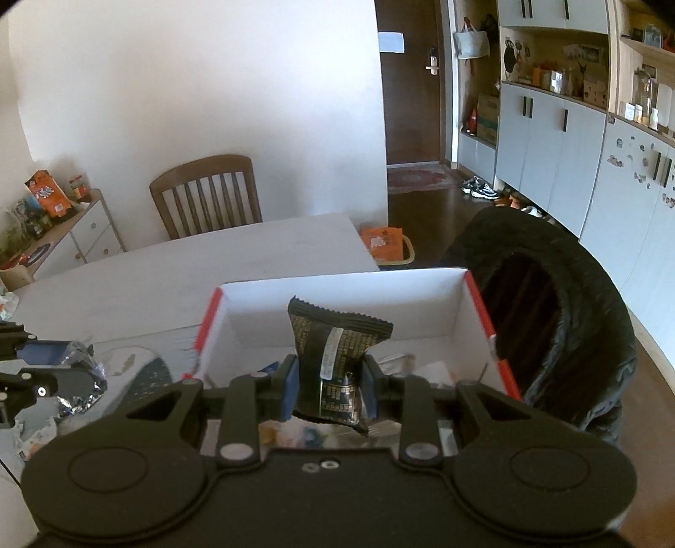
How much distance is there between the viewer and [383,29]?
2.027m

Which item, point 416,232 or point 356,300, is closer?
point 356,300

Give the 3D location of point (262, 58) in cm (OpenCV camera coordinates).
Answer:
(-26.2, -86.6, 92.9)

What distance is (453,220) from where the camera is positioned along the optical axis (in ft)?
6.956

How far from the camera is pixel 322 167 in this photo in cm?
126.2

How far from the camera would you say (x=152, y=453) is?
4.8 cm

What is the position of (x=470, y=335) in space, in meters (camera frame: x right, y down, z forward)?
(0.146, 0.050, 0.307)

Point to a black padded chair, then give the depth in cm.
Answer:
[561, 312], 38.5 cm

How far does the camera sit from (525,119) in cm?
162.4

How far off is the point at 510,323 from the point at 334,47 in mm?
1119

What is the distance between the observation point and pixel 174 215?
1241mm

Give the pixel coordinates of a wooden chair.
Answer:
(207, 194)

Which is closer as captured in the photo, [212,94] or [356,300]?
[356,300]

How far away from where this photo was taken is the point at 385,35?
2046 mm

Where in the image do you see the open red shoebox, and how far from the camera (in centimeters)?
(481, 312), 27.4 centimeters

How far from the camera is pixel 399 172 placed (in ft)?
9.184

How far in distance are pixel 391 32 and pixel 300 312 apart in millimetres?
2995

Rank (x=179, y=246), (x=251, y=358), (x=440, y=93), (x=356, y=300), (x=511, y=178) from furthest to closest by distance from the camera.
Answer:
(x=440, y=93) > (x=511, y=178) > (x=179, y=246) > (x=251, y=358) > (x=356, y=300)

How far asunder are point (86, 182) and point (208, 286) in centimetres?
115.7

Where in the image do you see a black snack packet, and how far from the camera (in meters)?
(333,350), 0.136 meters

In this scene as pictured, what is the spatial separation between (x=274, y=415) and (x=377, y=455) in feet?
0.175
